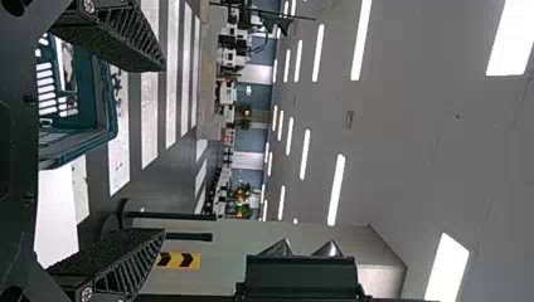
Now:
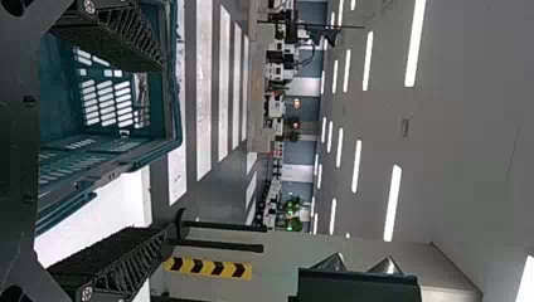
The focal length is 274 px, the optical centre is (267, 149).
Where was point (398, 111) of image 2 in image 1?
[344, 103]
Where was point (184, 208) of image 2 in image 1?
[127, 198]
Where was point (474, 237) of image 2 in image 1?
[403, 219]
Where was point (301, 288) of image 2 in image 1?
[249, 275]
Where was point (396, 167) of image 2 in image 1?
[340, 156]
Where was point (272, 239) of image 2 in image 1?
[222, 227]
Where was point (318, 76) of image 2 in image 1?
[270, 64]
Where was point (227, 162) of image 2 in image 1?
[175, 150]
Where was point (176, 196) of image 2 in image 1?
[118, 186]
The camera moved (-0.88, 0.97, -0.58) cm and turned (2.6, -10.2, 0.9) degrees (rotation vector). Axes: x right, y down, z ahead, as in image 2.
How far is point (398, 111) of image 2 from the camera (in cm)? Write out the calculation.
Same point in image 1: (344, 103)
Lens distortion: small
Corrected for the turn = (344, 103) rotated by (-2.6, 10.2, -0.9) degrees = (399, 111)
Shift in x = 399 - 398 = 1 px, too small to triangulate
Depth by eye ≈ 418.0 cm
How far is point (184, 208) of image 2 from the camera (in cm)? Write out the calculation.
Same point in image 1: (127, 198)
Lens distortion: small
Corrected for the turn = (127, 198) rotated by (-2.6, 10.2, -0.9) degrees = (184, 209)
Shift in y = 209 - 208 = 1 px, too small to triangulate
Depth by eye ≈ 283.6 cm
